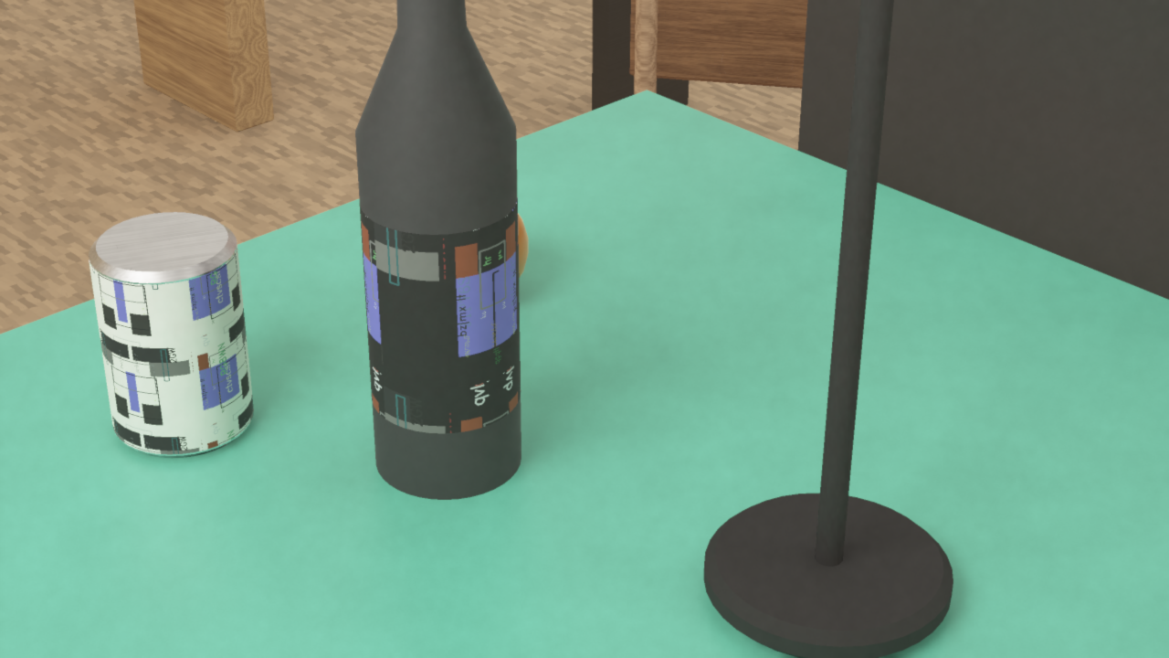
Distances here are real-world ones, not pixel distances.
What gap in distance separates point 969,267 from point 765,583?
1.233ft

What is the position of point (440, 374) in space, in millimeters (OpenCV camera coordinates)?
(-70, 22, 910)

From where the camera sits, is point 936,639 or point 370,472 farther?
point 370,472

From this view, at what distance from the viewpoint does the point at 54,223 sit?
10.676ft

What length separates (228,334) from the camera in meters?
0.959

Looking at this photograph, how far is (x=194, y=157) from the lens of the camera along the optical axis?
3490 millimetres

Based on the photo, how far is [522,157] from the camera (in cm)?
130.2

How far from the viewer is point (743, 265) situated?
116.6cm

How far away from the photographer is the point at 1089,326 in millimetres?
1101

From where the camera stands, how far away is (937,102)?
1.461 m

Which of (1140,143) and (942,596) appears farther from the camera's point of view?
(1140,143)

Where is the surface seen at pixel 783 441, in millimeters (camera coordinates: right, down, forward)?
(105, 60, 994)

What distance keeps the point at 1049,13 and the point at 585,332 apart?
484 mm

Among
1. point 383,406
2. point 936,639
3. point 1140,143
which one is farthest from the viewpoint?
point 1140,143

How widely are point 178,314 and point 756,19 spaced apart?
1.493 metres

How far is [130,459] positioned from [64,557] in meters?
0.086

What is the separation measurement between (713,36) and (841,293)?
61.95 inches

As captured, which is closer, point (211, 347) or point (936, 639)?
point (936, 639)

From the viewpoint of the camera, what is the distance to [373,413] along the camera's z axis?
0.953 m

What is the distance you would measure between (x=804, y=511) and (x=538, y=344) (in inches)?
9.13

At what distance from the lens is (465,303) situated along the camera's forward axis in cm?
89.3

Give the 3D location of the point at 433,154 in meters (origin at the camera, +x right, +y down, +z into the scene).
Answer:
(-0.069, -0.079, 0.854)

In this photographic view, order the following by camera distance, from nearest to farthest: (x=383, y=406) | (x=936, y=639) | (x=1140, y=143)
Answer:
(x=936, y=639) < (x=383, y=406) < (x=1140, y=143)
